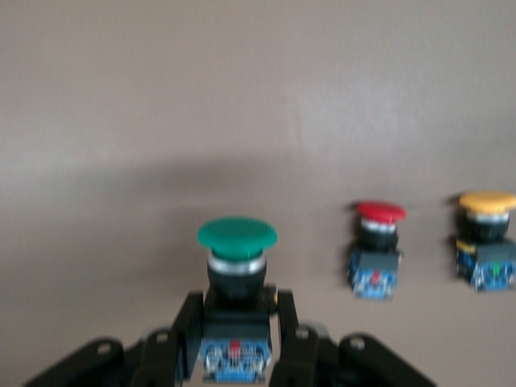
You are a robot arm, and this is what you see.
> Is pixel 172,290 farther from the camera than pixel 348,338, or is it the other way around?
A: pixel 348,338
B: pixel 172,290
B
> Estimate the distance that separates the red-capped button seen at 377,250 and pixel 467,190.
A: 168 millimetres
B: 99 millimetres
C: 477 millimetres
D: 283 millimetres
B
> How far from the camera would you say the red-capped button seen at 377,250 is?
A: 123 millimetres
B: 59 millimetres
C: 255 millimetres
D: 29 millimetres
C
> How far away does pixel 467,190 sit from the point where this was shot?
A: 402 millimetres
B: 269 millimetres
B
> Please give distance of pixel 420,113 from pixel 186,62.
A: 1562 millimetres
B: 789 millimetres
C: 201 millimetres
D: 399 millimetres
C
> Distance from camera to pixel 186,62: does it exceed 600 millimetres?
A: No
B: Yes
A
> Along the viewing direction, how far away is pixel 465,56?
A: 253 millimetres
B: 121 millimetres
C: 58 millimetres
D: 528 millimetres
A
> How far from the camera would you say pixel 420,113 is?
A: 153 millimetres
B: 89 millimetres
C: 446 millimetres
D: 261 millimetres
D
